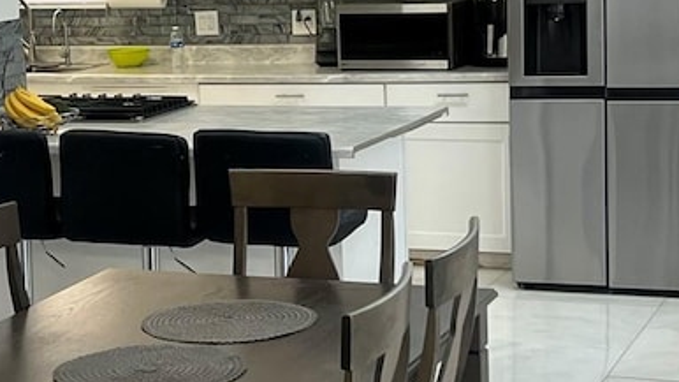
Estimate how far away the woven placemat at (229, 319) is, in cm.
320.5
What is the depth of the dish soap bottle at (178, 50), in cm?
778.9
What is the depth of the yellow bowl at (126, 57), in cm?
759.4
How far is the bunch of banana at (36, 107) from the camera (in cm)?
527.3
